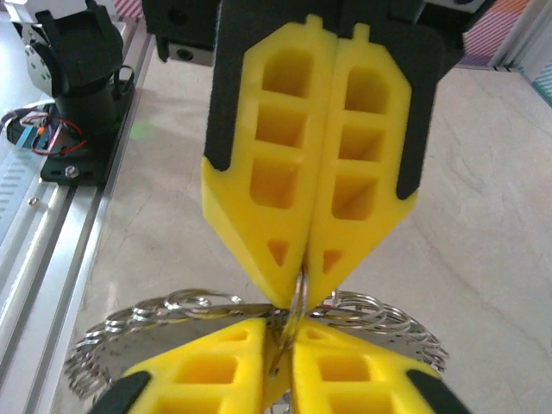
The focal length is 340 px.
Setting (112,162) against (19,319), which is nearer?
(19,319)

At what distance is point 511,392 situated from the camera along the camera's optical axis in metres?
0.297

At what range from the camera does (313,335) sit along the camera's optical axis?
0.080 meters

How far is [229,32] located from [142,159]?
376mm

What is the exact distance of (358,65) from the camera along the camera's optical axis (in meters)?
0.075

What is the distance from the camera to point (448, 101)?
57.5 cm

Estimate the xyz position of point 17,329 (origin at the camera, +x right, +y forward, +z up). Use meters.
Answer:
(-0.214, 0.283, -0.102)

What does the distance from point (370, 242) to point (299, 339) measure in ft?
0.090

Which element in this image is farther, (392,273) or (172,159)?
(172,159)

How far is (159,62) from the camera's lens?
54.8 centimetres

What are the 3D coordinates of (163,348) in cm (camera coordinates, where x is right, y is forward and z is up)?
(-3.5, 10.8, -4.5)

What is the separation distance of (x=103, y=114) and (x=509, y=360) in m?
0.501

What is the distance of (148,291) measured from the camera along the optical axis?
0.315m

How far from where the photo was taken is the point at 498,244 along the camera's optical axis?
0.397m

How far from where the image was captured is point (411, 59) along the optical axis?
77 mm

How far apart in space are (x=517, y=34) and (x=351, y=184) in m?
0.859

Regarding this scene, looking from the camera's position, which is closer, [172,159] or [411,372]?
[411,372]
